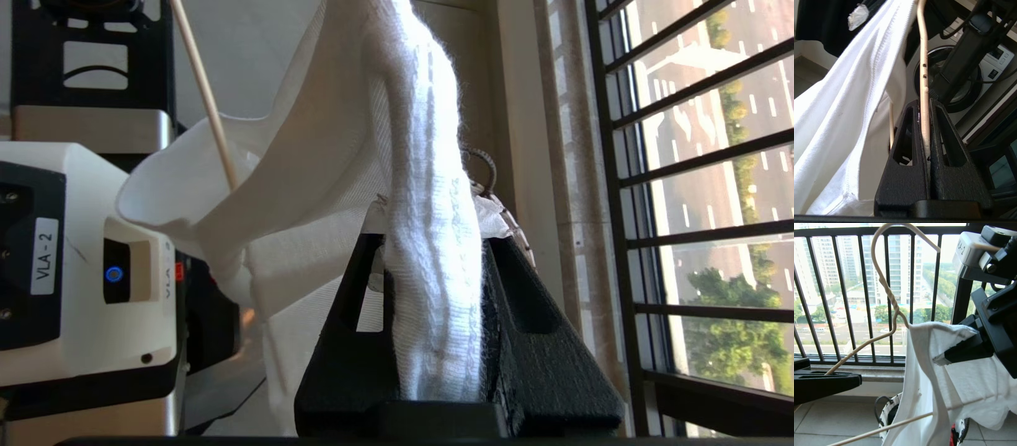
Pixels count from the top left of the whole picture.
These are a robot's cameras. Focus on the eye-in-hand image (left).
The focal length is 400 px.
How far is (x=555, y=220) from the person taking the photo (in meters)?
0.918

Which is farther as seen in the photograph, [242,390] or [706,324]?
[706,324]

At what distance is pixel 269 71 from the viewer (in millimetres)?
976

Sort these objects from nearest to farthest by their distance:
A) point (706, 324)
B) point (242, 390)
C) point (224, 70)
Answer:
point (242, 390)
point (706, 324)
point (224, 70)

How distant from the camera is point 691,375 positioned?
0.764 metres

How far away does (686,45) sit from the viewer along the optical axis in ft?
2.536

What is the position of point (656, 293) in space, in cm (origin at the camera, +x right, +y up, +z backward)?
(52.5, -14.2, -81.9)

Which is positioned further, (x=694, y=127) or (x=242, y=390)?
(x=694, y=127)

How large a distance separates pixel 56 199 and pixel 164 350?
10.02 inches

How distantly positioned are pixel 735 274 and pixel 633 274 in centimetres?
16.3

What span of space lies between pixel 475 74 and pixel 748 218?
75.3 cm

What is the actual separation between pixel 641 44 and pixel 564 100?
173mm

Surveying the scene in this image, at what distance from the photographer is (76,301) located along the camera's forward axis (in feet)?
0.798

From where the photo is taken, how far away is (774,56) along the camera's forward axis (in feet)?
2.035

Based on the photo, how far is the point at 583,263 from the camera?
84.9cm

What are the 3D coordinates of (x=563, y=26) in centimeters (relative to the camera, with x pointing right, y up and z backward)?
(39.0, 47.0, -95.0)

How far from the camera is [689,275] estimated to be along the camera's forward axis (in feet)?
2.508
